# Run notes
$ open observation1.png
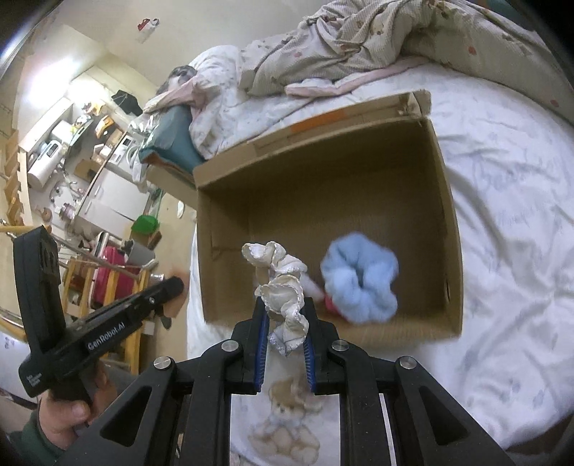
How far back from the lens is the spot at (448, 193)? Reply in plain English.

The estimated depth of the spot at (448, 193) from the camera is 131 mm.

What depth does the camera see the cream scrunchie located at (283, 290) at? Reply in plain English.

The cream scrunchie located at (283, 290) lies at roughly 110 mm from the camera.

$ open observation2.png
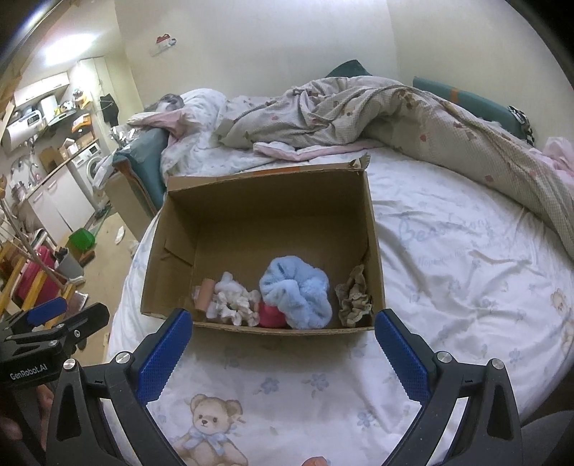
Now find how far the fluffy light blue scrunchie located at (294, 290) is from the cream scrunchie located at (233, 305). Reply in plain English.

Measured in 3D, the distance from the cream scrunchie located at (233, 305) to the fluffy light blue scrunchie located at (294, 290) is 97 mm.

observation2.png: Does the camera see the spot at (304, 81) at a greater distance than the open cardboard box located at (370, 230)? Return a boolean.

True

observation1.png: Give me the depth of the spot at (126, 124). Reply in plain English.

The spot at (126, 124) appears at a camera distance of 2092 mm.

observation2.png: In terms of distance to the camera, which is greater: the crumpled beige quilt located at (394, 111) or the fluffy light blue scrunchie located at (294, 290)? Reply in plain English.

Of the crumpled beige quilt located at (394, 111) and the fluffy light blue scrunchie located at (294, 290), the more remote from the camera is the crumpled beige quilt.

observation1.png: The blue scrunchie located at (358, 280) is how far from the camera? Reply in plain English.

The camera's distance to the blue scrunchie located at (358, 280) comes out to 216 mm.

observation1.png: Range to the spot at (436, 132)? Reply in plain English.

The depth of the spot at (436, 132) is 266 mm.

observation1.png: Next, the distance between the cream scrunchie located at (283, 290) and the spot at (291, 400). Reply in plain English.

The Euclidean distance from the cream scrunchie located at (283, 290) to the spot at (291, 400) measures 225 mm.

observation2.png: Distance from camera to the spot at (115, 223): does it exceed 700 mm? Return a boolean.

True

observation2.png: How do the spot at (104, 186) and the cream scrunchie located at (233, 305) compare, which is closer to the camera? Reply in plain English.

Checking the spot at (104, 186) against the cream scrunchie located at (233, 305), the one with less depth is the cream scrunchie located at (233, 305).

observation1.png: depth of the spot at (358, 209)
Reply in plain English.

By my estimate, the spot at (358, 209) is 267 mm from the camera.

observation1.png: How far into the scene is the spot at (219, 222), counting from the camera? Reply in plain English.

The spot at (219, 222) sits 304 mm from the camera.

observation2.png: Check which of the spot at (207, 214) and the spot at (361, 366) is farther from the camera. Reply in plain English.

Out of the spot at (207, 214) and the spot at (361, 366), the one further from the camera is the spot at (207, 214).

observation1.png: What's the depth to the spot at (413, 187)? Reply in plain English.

The camera's distance to the spot at (413, 187) comes out to 230 mm.

